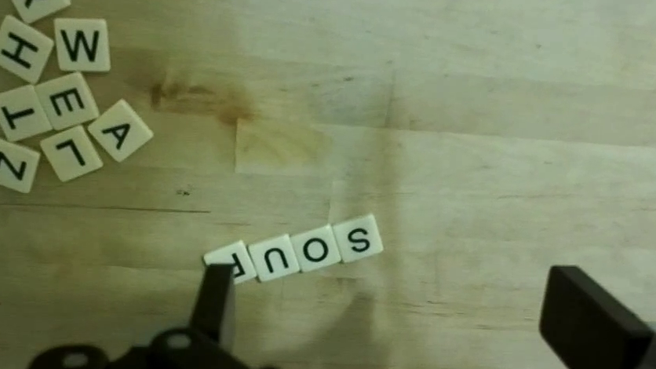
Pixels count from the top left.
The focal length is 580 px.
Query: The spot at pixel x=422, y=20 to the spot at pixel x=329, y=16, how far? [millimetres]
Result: The actual distance between the spot at pixel x=422, y=20 and the spot at pixel x=329, y=16 is close to 36 millimetres.
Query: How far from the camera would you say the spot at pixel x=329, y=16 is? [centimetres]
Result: Along the camera's viewing axis, the spot at pixel x=329, y=16 is 22.5 centimetres out.
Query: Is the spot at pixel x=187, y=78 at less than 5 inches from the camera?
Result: No
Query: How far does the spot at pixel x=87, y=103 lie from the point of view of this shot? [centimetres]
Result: The spot at pixel x=87, y=103 sits 21.8 centimetres from the camera.
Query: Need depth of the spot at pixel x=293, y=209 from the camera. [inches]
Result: Looking through the camera, the spot at pixel x=293, y=209 is about 9.7 inches away.
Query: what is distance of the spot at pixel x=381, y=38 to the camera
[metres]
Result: The spot at pixel x=381, y=38 lies at roughly 0.230 metres from the camera.
